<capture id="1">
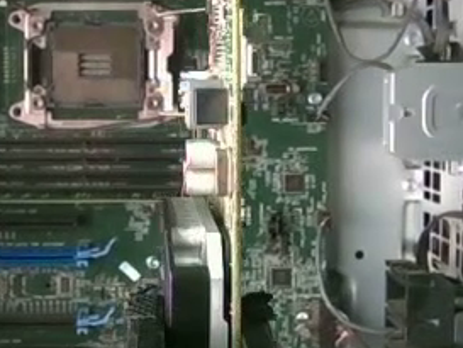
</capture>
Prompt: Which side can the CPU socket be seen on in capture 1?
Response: left

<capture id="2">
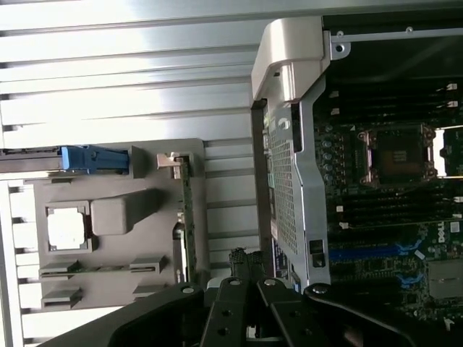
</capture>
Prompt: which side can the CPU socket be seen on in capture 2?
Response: right

